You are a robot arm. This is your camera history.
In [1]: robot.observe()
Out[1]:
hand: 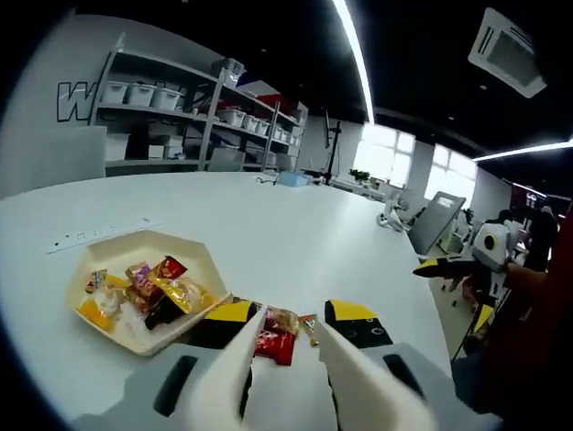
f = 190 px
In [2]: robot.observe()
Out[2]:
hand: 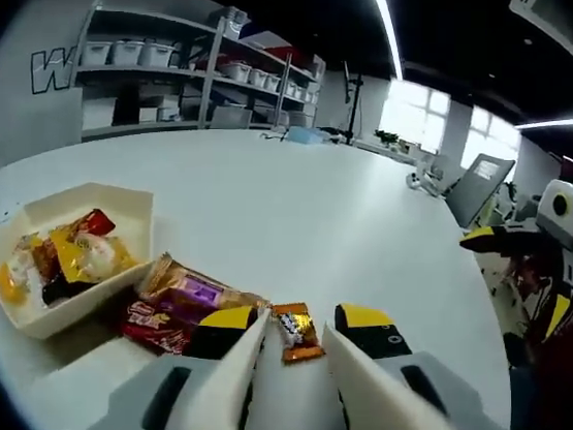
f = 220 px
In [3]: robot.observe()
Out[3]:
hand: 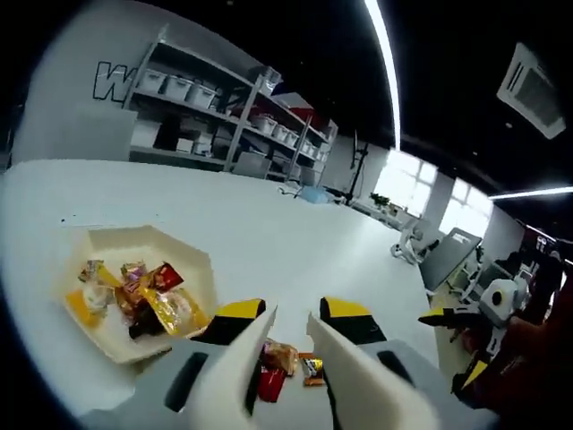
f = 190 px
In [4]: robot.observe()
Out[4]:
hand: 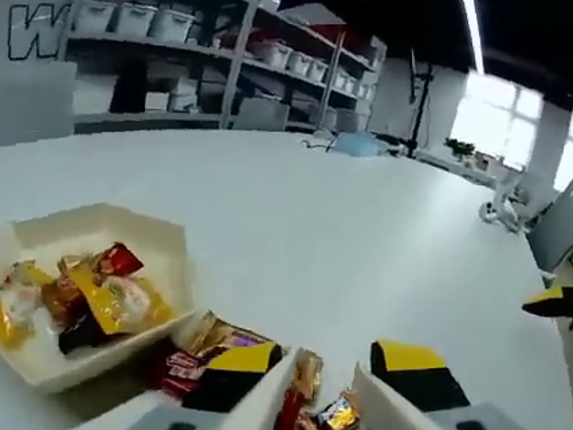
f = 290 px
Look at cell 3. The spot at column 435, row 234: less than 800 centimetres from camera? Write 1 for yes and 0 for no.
1
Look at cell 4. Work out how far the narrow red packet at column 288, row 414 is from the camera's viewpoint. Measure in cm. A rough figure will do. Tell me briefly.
13 centimetres, roughly.
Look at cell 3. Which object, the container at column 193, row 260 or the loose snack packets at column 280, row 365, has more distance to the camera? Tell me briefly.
The container sits farther back.
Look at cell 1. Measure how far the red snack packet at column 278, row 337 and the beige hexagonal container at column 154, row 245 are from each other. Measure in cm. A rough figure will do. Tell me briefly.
Around 22 centimetres, point to point.
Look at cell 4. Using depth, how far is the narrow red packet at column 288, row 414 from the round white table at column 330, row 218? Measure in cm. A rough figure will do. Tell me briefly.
They're about 33 centimetres apart.
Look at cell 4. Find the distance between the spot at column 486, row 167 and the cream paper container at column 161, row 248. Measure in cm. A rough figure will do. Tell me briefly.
~349 centimetres
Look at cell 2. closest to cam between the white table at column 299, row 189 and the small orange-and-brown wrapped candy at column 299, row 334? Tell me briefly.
The small orange-and-brown wrapped candy is nearer.
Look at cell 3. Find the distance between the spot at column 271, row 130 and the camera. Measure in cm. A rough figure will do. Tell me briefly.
Approximately 272 centimetres.
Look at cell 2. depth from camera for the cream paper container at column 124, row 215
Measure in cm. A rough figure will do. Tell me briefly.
Roughly 19 centimetres.
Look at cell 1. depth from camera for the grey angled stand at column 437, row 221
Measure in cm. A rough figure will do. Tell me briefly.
75 centimetres.
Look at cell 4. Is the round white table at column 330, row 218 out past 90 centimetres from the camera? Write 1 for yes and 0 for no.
0
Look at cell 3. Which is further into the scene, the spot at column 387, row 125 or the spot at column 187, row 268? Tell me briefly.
The spot at column 387, row 125 is the more distant one.
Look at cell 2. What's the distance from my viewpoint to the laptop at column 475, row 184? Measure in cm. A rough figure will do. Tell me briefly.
Close to 65 centimetres.
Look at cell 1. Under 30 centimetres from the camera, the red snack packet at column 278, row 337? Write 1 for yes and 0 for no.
1
